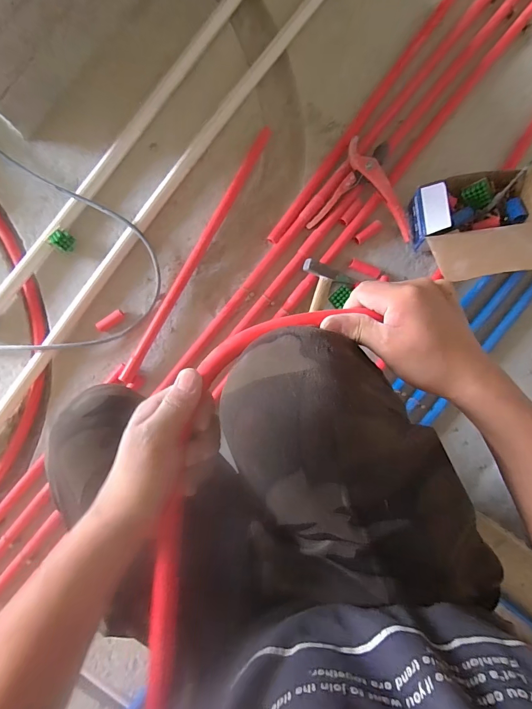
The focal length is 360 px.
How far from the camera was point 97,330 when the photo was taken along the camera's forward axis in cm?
67.5

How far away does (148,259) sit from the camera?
668 mm

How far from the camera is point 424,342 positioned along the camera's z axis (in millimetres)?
278

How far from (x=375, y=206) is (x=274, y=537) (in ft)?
1.99

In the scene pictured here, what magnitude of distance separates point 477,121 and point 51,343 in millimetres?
927

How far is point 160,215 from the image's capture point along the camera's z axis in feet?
2.20

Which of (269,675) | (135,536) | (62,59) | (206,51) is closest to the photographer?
(269,675)

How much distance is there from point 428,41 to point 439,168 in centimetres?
23.3

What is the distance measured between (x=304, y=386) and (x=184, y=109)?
68.1cm

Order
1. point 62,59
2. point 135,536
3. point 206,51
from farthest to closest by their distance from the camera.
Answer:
point 206,51 > point 62,59 > point 135,536

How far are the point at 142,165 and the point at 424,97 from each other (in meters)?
0.56

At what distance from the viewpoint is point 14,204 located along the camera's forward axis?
0.67 metres

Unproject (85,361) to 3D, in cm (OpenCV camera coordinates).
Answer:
(-34.3, 1.3, 68.0)

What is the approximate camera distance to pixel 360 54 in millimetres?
695

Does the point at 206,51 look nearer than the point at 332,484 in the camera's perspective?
No

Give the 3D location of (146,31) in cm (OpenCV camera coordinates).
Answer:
(-22.6, -61.3, 67.9)

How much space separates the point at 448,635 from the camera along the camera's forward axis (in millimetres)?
263

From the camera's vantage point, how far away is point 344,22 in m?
0.69

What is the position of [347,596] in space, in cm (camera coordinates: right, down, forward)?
(7.2, 21.3, 31.6)

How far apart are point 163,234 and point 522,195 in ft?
2.15

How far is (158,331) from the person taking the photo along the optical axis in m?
0.67

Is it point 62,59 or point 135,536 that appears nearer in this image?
point 135,536
